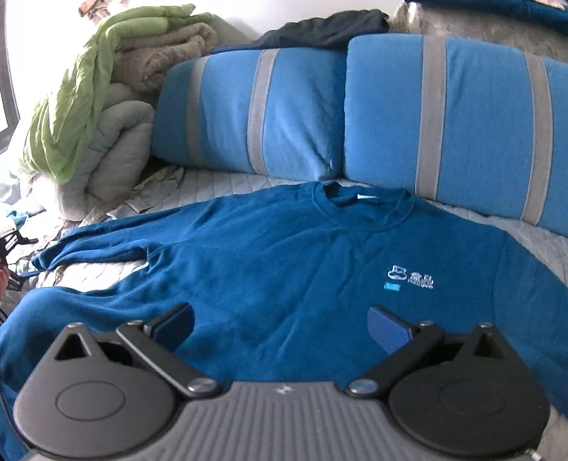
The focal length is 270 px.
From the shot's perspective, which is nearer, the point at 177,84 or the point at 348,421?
the point at 348,421

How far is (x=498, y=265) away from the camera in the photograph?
0.928ft

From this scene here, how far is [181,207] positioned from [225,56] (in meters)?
0.400

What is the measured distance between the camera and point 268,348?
25.7cm

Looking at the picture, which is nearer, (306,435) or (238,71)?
(306,435)

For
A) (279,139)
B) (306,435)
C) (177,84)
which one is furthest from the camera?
(177,84)

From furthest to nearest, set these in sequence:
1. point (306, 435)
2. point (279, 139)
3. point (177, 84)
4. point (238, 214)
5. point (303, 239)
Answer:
point (177, 84)
point (279, 139)
point (238, 214)
point (303, 239)
point (306, 435)

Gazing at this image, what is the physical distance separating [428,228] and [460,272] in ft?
0.338

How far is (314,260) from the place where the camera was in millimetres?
370

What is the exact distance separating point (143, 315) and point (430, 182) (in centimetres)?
49.0

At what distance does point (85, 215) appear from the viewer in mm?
603

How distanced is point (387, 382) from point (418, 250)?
1.119 feet

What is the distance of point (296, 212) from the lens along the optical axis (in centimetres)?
45.9

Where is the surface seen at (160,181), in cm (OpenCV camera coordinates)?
(-34.2, -13.8, 70.5)

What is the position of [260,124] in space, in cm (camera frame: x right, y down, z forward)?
(-5.2, -23.6, 57.6)

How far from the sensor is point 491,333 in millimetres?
69

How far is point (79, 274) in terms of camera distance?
1.369 ft

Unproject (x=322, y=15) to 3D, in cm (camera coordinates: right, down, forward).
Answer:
(12.4, -69.3, 67.7)

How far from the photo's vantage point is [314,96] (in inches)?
20.25

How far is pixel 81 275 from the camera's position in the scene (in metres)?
0.413

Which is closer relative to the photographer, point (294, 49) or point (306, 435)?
point (306, 435)

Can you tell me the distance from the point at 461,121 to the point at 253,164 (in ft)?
1.504

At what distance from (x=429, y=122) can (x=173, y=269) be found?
1.566ft
